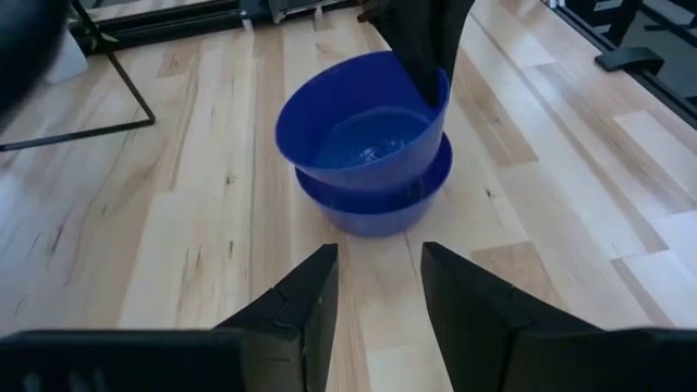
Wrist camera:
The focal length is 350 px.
The gap between the jaw tips and the blue bowl at x=359, y=126 is about 17.9 cm.
